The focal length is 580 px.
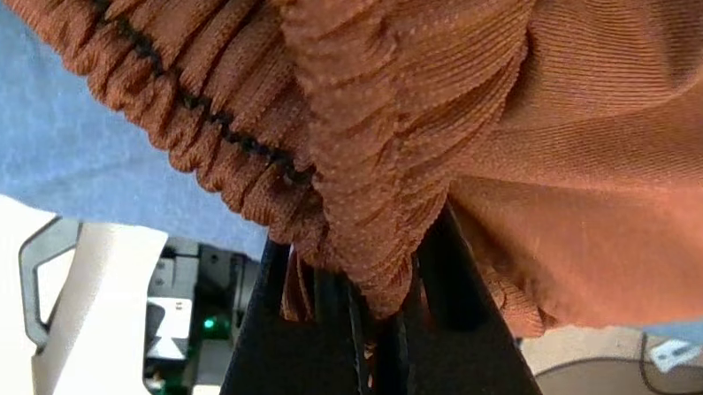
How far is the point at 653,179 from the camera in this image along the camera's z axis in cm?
13.4

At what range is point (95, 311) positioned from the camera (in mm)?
594

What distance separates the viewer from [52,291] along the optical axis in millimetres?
609

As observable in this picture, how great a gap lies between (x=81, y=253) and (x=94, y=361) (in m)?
0.135

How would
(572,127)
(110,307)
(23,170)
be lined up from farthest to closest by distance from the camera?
(110,307), (23,170), (572,127)

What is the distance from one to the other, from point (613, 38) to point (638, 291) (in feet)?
0.302

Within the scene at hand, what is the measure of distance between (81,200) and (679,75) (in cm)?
16.0

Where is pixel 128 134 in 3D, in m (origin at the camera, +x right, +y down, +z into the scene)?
(-0.060, -0.017, 0.148)

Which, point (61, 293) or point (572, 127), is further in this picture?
point (61, 293)

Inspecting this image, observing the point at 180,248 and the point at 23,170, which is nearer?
the point at 23,170

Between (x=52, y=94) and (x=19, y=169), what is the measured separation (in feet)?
0.106

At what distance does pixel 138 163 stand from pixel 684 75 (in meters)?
0.133

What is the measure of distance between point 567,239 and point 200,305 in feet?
2.024

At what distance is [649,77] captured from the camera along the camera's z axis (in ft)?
0.377

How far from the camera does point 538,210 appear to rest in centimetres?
14.7

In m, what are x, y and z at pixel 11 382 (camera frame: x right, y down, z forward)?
(-0.607, 0.329, 0.976)

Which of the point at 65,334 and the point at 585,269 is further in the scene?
the point at 65,334

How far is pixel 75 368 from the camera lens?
626mm

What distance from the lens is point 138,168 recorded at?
15.9cm

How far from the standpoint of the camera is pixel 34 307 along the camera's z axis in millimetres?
617

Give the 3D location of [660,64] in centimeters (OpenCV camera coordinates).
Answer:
(5.9, -2.6, 11.4)

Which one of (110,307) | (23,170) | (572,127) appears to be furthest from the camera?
(110,307)

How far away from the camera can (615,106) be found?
0.390 feet
